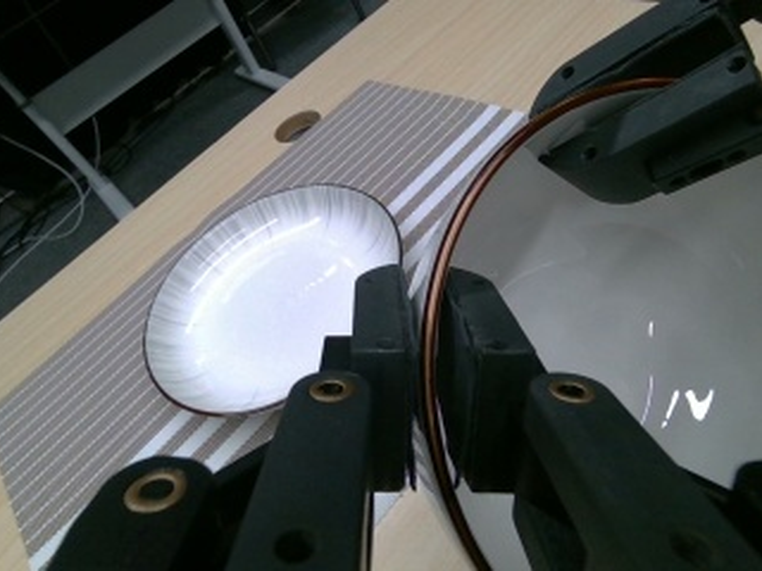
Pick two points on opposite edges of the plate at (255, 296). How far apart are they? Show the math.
True span ≈ 18.0 cm
Opposite edges: (166, 394), (365, 196)
Span in pixels = sqrt((365 - 166)^2 + (394 - 196)^2) = 281 px
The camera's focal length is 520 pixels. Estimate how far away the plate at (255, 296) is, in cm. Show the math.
Depth = focal length * true span / span in pixels = 520 * 18.0 / 281 = 33.3 cm
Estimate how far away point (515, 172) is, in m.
0.106
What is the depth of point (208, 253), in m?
0.389
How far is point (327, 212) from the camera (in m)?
0.380
